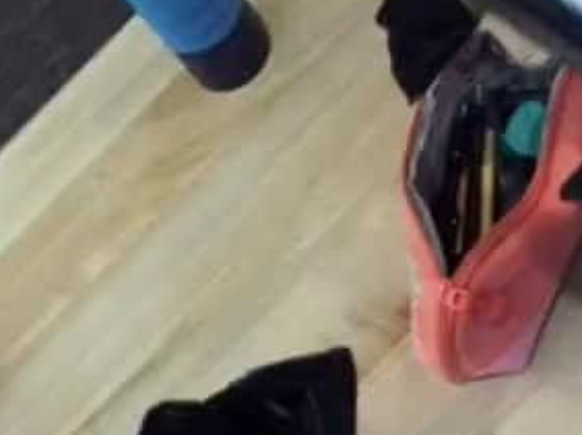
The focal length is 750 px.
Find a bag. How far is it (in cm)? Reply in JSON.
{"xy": [496, 227], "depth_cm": 44.6}
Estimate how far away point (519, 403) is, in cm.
49.6
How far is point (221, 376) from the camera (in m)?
0.566
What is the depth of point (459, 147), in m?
0.520
